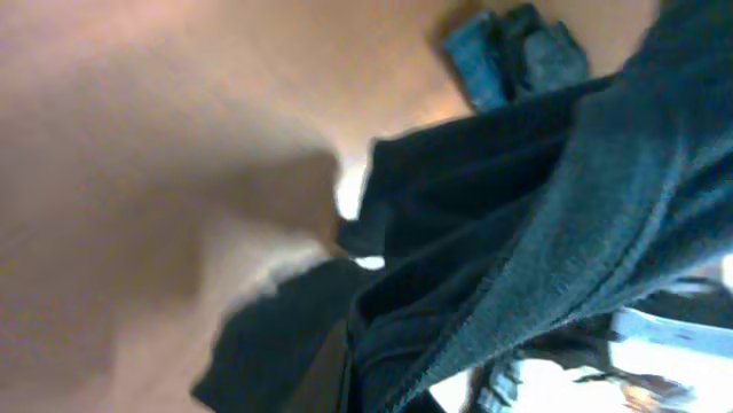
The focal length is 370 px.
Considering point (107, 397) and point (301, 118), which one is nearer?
point (107, 397)

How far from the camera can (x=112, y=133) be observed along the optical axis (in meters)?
0.319

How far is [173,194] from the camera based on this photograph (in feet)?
1.113

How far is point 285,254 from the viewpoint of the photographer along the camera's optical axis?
1.298ft

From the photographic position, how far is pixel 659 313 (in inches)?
17.46

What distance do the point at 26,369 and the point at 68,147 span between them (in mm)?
166

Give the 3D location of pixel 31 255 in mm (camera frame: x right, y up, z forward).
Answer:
(-247, -35, 271)

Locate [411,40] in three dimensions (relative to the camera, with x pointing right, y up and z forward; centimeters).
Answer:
(7.2, 27.3, 60.8)

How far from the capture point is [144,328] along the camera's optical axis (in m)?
0.304

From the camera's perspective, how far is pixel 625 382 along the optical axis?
0.476 meters

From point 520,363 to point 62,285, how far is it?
1.865 feet

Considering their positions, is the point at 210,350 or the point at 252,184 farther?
the point at 252,184

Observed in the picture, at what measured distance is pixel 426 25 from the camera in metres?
0.643

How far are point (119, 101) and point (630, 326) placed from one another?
605 millimetres

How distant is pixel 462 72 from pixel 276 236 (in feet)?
1.554

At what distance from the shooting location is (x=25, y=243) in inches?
10.63
